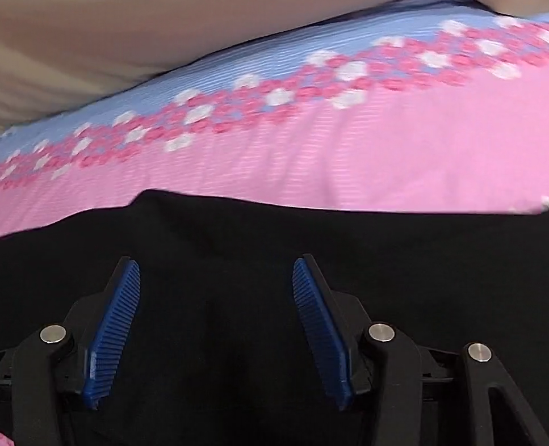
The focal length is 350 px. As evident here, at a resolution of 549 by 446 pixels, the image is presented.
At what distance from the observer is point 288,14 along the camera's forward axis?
1.407 feet

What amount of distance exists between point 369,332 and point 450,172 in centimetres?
21.8

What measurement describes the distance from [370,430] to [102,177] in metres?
0.40

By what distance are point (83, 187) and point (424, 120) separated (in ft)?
1.25

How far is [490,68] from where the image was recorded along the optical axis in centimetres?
34.0

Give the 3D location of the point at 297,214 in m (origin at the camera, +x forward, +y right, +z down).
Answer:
(0.240, 0.015, -0.005)

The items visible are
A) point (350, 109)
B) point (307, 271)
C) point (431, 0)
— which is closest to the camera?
point (307, 271)

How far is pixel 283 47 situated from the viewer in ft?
1.57

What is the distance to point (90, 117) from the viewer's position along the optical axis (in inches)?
20.40

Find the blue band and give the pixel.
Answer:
(271, 52)

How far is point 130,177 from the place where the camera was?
14.20 inches

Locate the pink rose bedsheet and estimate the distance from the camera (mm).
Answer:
(413, 148), 286 mm

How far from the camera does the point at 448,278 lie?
18.9 centimetres

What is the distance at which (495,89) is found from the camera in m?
0.31

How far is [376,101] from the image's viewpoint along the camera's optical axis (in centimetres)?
34.7

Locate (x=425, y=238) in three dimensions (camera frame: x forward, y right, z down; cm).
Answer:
(21.0, 9.6, 1.2)

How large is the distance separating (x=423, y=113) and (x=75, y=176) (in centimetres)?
41.1

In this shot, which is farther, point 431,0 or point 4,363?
point 431,0

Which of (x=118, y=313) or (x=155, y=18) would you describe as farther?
(x=155, y=18)
